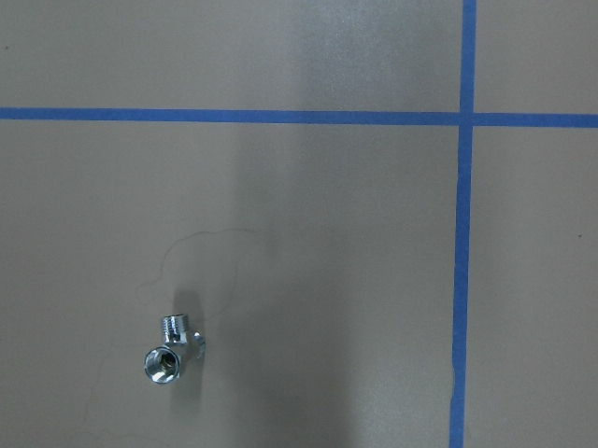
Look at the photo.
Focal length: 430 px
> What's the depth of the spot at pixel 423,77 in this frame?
33.1 cm.
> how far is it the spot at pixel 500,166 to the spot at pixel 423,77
8.9 cm.
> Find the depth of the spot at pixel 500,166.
32.2 cm.
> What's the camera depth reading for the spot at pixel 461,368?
31.7 cm.
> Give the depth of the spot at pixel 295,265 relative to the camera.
33.4 cm.
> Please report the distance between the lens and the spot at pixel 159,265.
34.4 cm.
